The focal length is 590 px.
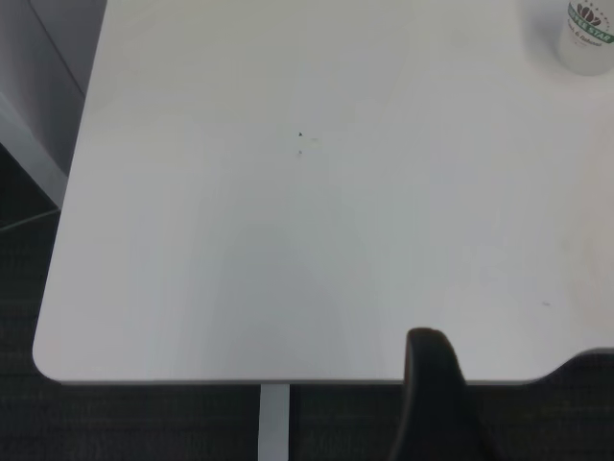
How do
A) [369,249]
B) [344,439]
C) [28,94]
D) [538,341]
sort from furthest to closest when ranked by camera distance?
1. [344,439]
2. [28,94]
3. [369,249]
4. [538,341]

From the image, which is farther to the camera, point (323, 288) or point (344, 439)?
point (344, 439)

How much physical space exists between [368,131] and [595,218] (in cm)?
22.1

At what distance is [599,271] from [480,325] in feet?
0.376

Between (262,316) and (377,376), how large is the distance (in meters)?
0.109

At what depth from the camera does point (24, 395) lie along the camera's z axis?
1.343 meters

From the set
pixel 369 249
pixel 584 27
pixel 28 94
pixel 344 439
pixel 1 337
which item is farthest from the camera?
pixel 1 337

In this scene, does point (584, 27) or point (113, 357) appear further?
point (584, 27)

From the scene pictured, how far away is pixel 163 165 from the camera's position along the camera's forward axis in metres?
0.575

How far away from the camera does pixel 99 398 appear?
1333 mm

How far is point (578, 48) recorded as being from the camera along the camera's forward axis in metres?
0.587

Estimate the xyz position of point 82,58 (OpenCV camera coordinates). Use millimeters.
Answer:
(-316, -246, 811)

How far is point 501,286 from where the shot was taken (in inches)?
19.90

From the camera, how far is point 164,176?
1.871 ft

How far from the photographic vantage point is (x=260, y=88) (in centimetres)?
61.0

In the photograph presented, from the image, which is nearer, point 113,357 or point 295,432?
point 113,357

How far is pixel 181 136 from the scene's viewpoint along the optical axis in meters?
0.589

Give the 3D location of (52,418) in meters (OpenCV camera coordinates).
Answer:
(-0.580, 0.402, 1.320)

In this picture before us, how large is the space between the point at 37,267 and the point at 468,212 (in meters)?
1.260

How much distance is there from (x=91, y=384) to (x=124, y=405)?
2.944 ft

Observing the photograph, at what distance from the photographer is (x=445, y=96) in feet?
1.947

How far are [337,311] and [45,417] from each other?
3.535 ft

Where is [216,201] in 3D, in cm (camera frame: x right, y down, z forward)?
(-9.2, -3.4, 55.5)
